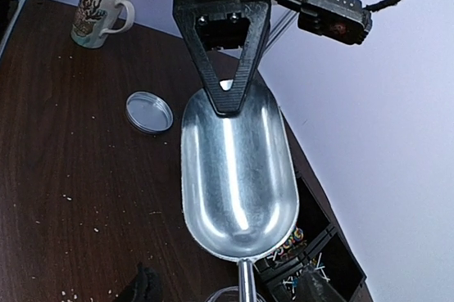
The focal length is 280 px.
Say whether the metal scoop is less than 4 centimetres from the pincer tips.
nope
